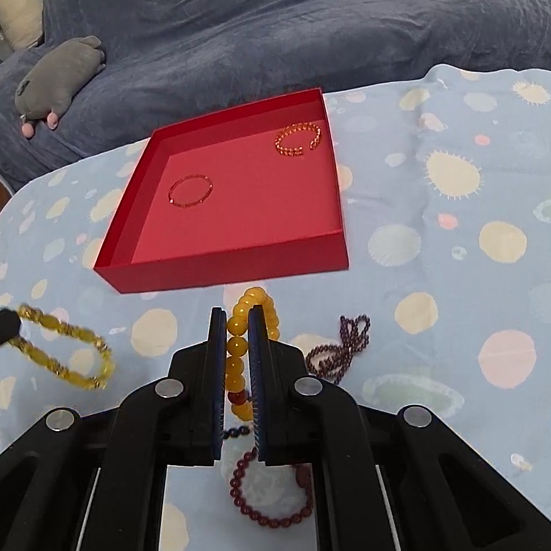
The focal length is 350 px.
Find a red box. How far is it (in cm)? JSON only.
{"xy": [270, 216], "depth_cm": 36.3}
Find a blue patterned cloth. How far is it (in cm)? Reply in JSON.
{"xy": [513, 208], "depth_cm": 25.5}
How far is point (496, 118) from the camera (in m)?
0.331
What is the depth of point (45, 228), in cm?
53.1
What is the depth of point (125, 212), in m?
0.398
